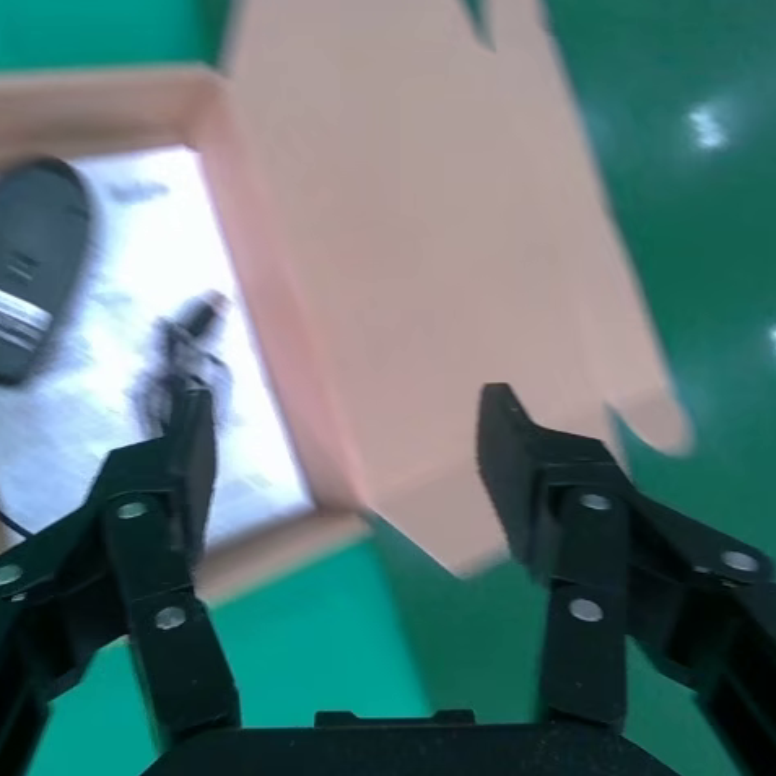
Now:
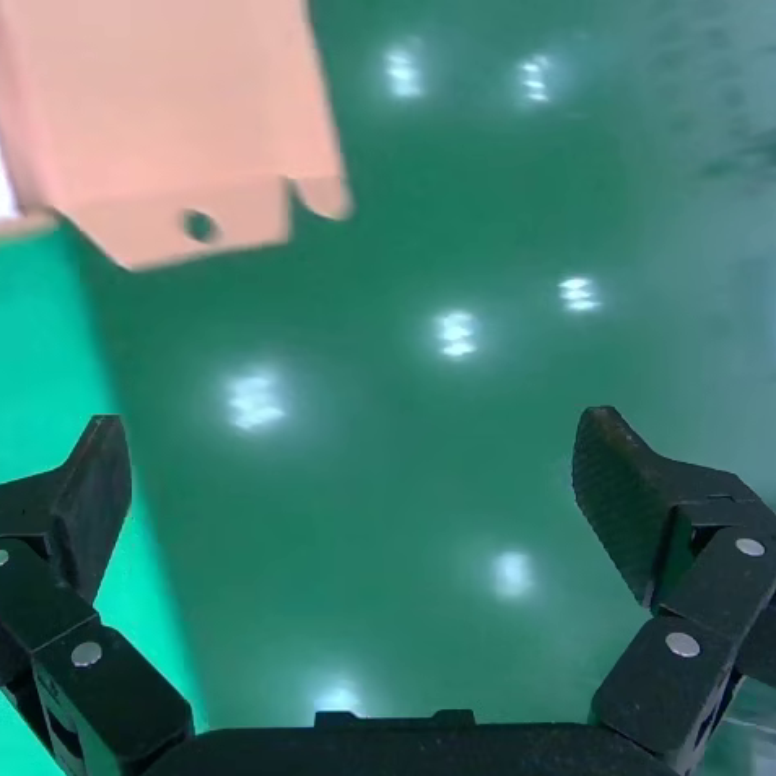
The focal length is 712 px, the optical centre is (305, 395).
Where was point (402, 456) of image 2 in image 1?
hidden
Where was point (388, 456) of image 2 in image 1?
hidden
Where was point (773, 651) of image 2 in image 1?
on the gripper
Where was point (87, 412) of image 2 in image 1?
hidden
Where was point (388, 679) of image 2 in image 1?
out of view
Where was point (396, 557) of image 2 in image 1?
out of view
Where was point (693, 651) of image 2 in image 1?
on the gripper
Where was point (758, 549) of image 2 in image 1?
on the gripper
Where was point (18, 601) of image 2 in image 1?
on the gripper
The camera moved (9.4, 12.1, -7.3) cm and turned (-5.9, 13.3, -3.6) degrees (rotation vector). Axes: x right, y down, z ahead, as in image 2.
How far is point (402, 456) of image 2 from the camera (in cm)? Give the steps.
In image 1: hidden, so can't triangulate
Estimated depth ≈ 70.6 cm
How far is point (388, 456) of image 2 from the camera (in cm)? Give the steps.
In image 1: hidden, so can't triangulate
Estimated depth ≈ 69.1 cm
